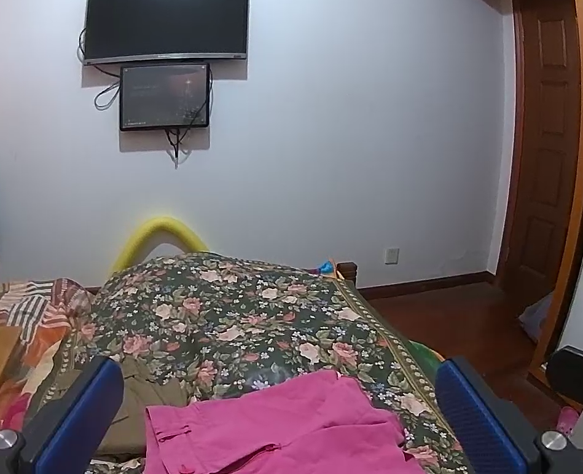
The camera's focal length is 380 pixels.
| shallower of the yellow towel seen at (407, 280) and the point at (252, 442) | yellow towel not visible |
| less depth (the point at (255, 120) vs the bed seen at (254, 324)) | the bed seen at (254, 324) |
